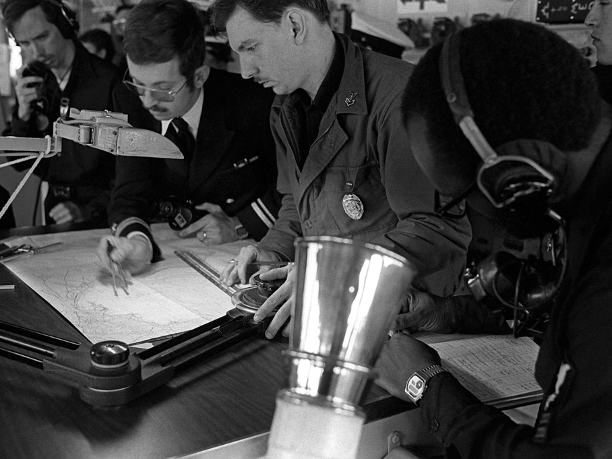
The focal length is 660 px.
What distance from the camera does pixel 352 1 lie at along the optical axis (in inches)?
146

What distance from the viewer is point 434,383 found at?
3.91ft

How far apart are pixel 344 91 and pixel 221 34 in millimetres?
504

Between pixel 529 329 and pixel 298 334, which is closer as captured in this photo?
pixel 298 334

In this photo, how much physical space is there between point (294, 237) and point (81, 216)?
1282 mm

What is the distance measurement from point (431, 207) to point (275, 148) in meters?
1.09

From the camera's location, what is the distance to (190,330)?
145cm

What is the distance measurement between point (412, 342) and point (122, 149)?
2.41 ft

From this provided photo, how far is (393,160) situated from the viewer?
1.61 metres

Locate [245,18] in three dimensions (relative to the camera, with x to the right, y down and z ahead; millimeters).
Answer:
(-161, -562, 1753)

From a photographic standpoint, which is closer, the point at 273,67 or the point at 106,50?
the point at 273,67

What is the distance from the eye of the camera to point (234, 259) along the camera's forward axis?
6.48 ft

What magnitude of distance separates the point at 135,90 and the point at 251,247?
0.80 m

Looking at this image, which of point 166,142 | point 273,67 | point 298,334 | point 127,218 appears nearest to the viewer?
point 298,334

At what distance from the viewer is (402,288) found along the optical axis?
2.65 ft

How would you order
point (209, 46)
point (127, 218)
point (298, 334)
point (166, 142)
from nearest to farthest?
1. point (298, 334)
2. point (166, 142)
3. point (127, 218)
4. point (209, 46)

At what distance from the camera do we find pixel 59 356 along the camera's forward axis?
4.19 feet

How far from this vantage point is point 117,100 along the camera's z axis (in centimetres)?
253

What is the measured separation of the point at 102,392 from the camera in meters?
1.18

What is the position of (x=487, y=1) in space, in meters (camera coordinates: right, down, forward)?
(0.93, -1.17, 3.39)

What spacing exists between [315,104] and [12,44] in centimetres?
498

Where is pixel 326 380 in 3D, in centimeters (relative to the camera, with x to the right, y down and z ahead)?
(2, 17, 76)

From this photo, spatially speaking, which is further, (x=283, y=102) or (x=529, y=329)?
(x=283, y=102)
